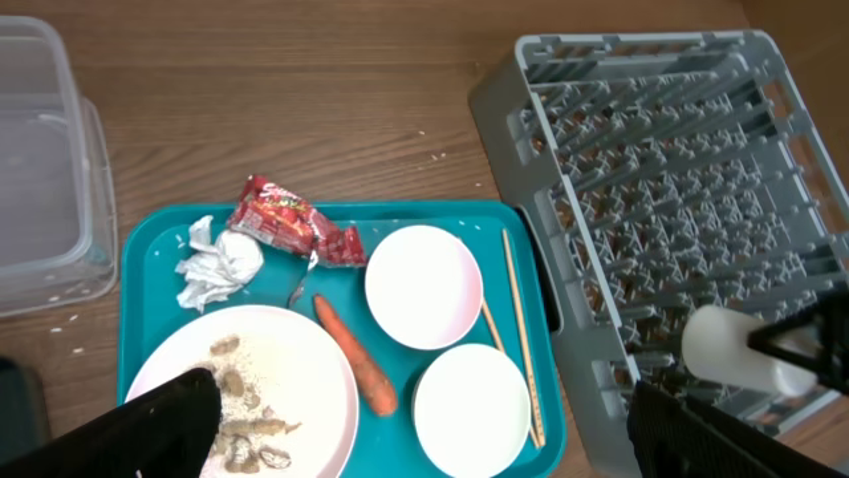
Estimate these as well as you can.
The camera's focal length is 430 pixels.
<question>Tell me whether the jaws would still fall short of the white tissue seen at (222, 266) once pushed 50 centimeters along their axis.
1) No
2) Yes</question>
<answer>1) No</answer>
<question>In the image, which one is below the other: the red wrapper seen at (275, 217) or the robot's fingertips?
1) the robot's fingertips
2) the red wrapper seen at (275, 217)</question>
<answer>1) the robot's fingertips</answer>
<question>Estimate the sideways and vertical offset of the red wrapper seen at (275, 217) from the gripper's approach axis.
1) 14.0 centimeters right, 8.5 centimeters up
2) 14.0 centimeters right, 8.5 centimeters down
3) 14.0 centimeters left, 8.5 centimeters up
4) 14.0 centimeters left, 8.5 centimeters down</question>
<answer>4) 14.0 centimeters left, 8.5 centimeters down</answer>
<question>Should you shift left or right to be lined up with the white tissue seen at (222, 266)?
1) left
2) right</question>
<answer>1) left</answer>
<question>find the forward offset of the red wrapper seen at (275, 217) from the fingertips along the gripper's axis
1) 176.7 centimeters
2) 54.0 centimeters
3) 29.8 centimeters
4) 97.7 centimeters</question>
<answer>3) 29.8 centimeters</answer>
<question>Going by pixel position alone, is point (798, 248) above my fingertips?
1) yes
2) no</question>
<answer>1) yes</answer>
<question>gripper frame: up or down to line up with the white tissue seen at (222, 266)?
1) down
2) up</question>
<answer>1) down</answer>
